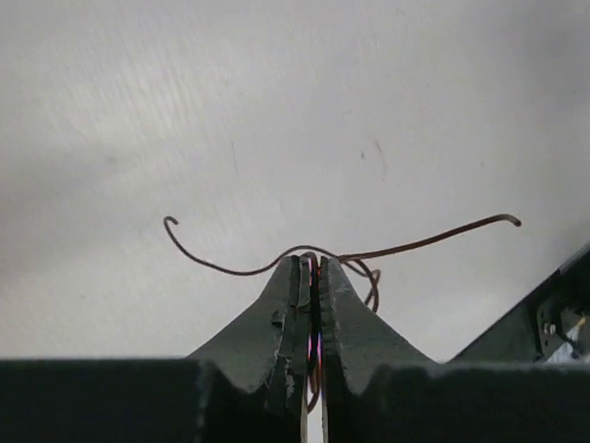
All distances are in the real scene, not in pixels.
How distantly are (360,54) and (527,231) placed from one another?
26.6cm

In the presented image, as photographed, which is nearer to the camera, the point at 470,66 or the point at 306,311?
the point at 306,311

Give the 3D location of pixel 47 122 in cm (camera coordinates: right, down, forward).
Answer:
(-13.2, -5.3, 28.0)

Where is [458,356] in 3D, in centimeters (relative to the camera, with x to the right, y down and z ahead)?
(15.7, 12.9, 49.3)

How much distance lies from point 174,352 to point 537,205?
1.230 ft

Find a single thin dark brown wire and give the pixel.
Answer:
(431, 241)

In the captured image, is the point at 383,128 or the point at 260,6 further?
the point at 383,128

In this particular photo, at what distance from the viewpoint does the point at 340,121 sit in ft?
1.214

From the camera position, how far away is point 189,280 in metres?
0.340

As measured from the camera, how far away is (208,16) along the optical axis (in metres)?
0.309

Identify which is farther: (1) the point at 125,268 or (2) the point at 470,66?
(2) the point at 470,66

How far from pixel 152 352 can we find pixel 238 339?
27.1cm

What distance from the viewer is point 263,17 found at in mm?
326

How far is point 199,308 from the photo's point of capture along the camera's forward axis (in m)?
0.347

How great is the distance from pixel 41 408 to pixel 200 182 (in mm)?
302

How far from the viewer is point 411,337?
0.454m

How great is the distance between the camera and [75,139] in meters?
0.289

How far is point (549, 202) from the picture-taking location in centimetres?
51.6
